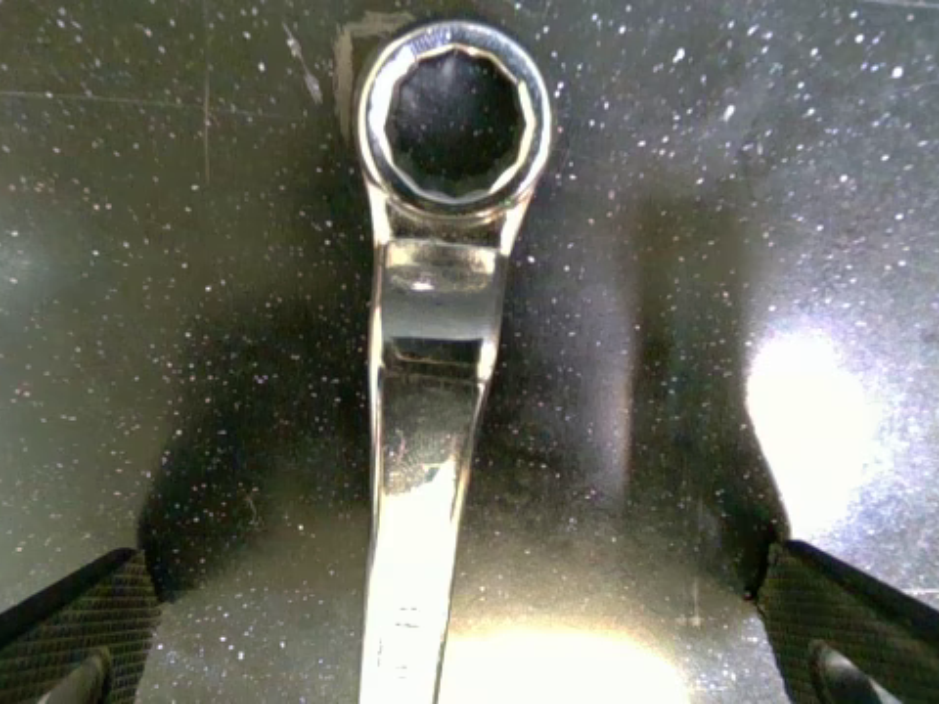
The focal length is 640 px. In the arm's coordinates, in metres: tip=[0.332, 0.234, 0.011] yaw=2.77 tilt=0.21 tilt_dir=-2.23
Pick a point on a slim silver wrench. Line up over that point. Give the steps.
Slim silver wrench: at (448, 182)
Going straight down, the gripper lands at: (443, 588)
Gap right in the image ≈ 0.001 m
Gap up in the image ≈ 0.059 m
Image right, in the arm's axes = (cos(yaw), sin(yaw)) = (cos(2.77), sin(2.77)) = (-0.932, 0.363)
Image up, in the arm's axes = (-sin(yaw), cos(yaw)) = (-0.363, -0.932)
Move = gap right * image right + gap up * image up = 0.001 * (-0.932, 0.363) + 0.059 * (-0.363, -0.932) = (-0.022, -0.055) m
Target = tip + move = (0.332, 0.234) + (-0.022, -0.055) = (0.310, 0.179) m
Distance to move = sqrt((-0.022)^2 + (-0.055)^2) = 0.059 m
Lined up to begin with (within 0.02 m)? 0.059 >= 0.02, so no
